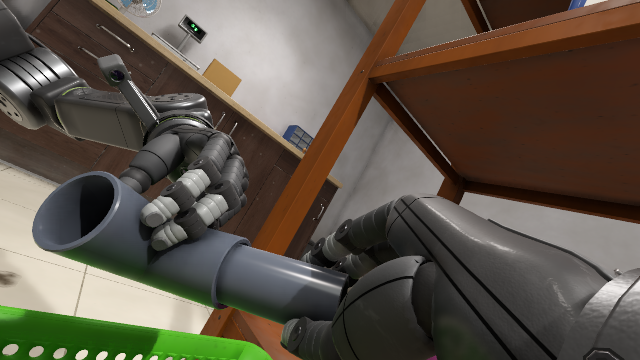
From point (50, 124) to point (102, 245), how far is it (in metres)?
0.43

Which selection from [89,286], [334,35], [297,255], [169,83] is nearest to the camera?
[89,286]

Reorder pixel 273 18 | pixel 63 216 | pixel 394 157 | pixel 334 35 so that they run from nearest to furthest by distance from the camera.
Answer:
pixel 63 216 → pixel 273 18 → pixel 334 35 → pixel 394 157

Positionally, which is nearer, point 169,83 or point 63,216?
point 63,216

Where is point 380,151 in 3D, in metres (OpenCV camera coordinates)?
(0.693, -0.327, 3.349)

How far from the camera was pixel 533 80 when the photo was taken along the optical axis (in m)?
0.45

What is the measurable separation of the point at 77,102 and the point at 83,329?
26.9cm

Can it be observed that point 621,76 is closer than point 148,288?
Yes

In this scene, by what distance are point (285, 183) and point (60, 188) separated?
204.5 centimetres

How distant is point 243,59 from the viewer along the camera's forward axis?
8.020 ft

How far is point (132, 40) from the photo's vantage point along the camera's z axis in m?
1.54

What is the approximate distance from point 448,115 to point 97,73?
1.69 m

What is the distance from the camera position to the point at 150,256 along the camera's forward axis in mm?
150

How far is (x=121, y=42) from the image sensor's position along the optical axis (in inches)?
59.76

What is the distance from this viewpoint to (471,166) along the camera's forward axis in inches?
31.07

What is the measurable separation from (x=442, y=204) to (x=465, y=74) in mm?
502

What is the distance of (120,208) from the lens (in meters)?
0.13

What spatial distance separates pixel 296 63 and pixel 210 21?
79.0cm

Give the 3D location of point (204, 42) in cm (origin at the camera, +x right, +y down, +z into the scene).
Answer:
(-89.4, -106.4, 226.1)

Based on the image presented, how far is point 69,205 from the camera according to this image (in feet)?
0.46

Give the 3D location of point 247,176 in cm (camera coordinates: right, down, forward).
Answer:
(-5.3, -0.3, 21.5)

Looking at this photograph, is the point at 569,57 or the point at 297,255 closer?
the point at 569,57

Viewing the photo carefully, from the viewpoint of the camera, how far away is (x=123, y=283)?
914mm
